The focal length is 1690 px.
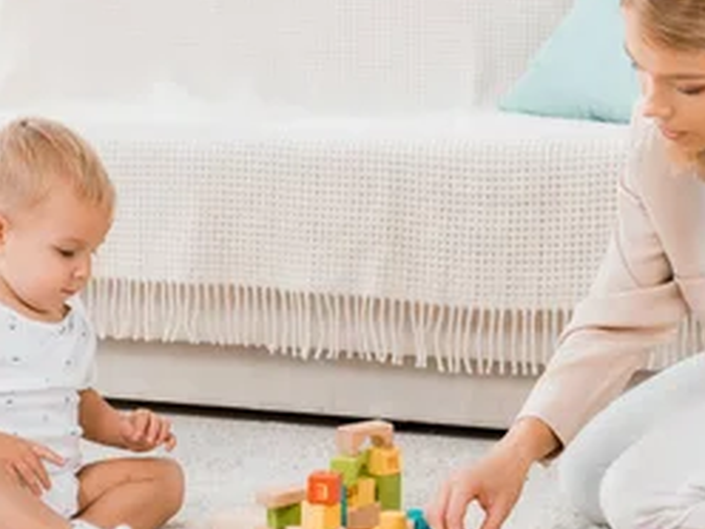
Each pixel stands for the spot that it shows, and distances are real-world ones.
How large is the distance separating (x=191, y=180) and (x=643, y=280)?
2.75 ft

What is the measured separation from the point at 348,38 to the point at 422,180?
81cm

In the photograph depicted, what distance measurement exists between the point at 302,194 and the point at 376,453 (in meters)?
0.60

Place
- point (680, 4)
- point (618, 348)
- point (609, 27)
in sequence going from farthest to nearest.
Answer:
point (609, 27)
point (618, 348)
point (680, 4)

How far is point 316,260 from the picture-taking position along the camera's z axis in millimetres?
2343

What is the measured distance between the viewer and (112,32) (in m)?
3.16

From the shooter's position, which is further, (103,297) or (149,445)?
(103,297)

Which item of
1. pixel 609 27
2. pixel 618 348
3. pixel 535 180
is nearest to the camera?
pixel 618 348

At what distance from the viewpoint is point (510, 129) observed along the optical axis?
7.97ft

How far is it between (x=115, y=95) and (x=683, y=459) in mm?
1649

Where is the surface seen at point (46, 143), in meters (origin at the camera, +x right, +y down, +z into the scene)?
(-0.30, -0.12, 1.66)

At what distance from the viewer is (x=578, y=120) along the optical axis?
8.77 ft

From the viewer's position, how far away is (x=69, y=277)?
5.55ft

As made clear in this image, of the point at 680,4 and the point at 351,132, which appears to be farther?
the point at 351,132

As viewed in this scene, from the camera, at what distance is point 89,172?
1686mm

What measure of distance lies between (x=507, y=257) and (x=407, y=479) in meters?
0.35

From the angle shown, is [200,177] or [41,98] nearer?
[200,177]

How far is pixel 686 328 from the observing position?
2.24 m

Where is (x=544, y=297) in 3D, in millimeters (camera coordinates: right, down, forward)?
(256, 44, 2253)

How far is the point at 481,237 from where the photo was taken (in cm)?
228

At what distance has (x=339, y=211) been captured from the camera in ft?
7.68

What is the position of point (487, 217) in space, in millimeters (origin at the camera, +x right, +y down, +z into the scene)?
(182, -63, 2277)

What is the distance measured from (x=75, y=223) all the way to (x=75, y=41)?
1.56 metres
